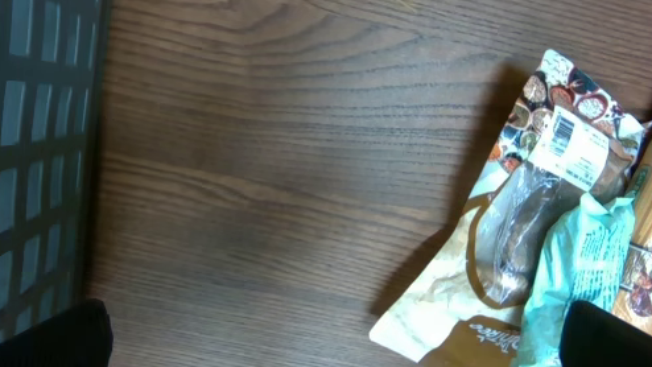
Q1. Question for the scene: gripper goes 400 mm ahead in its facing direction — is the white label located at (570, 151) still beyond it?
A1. nope

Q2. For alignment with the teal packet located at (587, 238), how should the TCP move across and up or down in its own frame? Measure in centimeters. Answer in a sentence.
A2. The sideways and vertical offset from the gripper's axis to the teal packet located at (587, 238) is 15.9 cm right and 7.9 cm down.

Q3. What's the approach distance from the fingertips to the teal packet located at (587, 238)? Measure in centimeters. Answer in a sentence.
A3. The fingertips would come level with the teal packet located at (587, 238) after a forward move of 14.8 cm.

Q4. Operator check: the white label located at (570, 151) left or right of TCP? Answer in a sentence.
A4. To reach the white label located at (570, 151), the hand has to go right.

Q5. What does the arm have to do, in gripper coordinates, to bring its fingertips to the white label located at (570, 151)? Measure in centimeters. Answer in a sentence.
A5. Using the gripper's own axes, the move from the fingertips to the white label located at (570, 151) is 15.1 cm right, 3.4 cm down and 17.7 cm forward.

